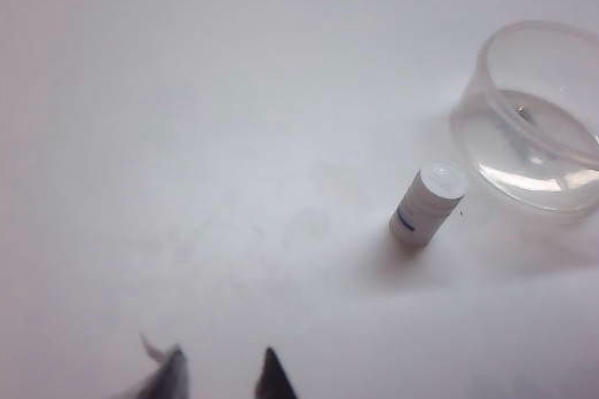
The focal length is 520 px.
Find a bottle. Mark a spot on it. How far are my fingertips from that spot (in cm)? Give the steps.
Where the fingertips would meet: pixel (225, 369), depth ≈ 9.5 cm
Bottle: pixel (427, 205), depth ≈ 33.9 cm
Ahead = object depth − fingertip depth = 33.9 − 9.5 = 24.4 cm
Right of the fingertips ≈ 10.8 cm
Down from the fingertips ≈ -0.9 cm
Total distance = √(ahead² + right² + down²) = √(24.4² + 10.8² + (-0.9)²) = 26.7 cm
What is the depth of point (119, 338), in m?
0.313
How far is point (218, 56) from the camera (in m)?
0.476
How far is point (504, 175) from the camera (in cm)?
43.2
